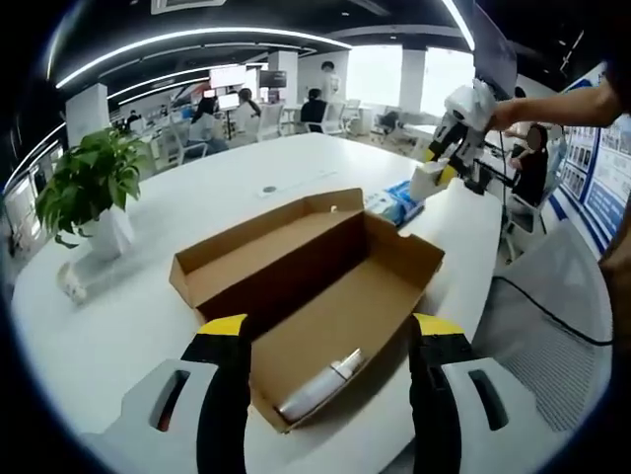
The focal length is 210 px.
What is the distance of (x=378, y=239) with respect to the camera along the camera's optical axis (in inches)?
13.55

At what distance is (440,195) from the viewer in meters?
0.62

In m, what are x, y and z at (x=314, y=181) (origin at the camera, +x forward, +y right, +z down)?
(0.641, -0.033, -0.151)

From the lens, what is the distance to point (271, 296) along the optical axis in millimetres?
261

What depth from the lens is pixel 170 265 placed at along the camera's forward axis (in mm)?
331

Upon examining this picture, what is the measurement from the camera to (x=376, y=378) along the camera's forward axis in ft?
0.67

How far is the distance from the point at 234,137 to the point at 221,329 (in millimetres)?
2815

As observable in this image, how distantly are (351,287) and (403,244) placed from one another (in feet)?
0.35

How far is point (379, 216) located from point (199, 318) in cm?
28.9

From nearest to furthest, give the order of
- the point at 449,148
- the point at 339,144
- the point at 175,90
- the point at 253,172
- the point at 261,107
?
1. the point at 449,148
2. the point at 253,172
3. the point at 339,144
4. the point at 261,107
5. the point at 175,90

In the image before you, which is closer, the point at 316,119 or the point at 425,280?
the point at 425,280

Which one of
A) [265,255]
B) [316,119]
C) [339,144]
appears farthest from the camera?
[316,119]

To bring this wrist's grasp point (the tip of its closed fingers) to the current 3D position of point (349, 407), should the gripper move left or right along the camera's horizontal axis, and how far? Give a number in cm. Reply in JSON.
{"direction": "right", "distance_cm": 3.1}

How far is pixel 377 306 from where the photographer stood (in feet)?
0.95

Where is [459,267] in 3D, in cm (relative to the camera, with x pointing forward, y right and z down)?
(36.0, 27.7, 7.6)

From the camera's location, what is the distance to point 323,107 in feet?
8.89

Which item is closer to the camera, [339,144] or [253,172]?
[253,172]

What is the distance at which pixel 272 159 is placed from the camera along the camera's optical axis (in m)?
0.81

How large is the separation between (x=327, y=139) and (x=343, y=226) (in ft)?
3.12

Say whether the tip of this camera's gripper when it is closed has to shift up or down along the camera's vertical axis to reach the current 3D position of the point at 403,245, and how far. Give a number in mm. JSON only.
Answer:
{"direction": "up", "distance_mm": 26}

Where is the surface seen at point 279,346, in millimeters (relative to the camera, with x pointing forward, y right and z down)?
(237, -58, 151)

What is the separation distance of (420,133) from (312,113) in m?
1.62

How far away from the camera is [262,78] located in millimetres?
2923

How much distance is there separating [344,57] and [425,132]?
4.64m

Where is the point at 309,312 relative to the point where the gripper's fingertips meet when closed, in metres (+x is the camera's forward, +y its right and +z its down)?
(0.158, -0.020, 0.067)

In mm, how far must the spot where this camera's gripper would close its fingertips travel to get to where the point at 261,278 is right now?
135
